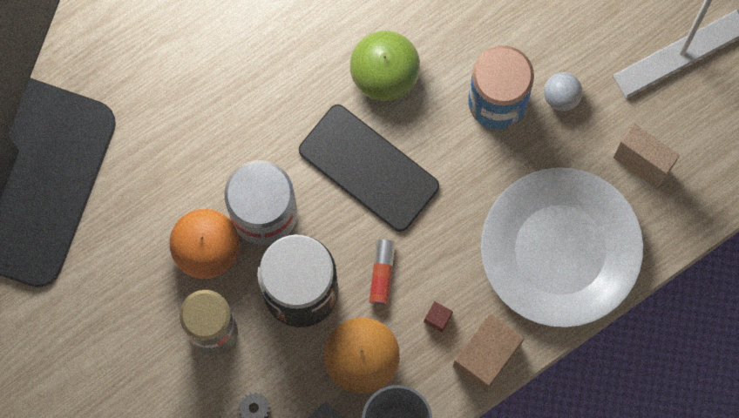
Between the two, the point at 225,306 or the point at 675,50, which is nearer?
the point at 225,306

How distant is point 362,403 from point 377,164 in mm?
266

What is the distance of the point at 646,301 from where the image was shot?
10.554ft

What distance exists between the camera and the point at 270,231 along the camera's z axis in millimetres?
2412

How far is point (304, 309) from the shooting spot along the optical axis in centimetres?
235.7

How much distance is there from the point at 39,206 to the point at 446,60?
48.1 cm

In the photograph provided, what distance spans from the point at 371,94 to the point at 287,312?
10.80 inches

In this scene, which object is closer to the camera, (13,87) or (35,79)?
(13,87)

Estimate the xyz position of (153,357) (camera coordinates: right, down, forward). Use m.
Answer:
(-0.236, 0.163, 2.468)

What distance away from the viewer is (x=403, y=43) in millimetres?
2469

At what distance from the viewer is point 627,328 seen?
10.530ft

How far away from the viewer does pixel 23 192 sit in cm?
249.4

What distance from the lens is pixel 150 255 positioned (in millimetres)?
2489

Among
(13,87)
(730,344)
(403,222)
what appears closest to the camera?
(13,87)

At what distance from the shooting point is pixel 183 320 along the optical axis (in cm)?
234.0

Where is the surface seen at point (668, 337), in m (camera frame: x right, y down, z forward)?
(0.426, 0.183, 3.207)

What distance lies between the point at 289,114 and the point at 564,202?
0.321 meters
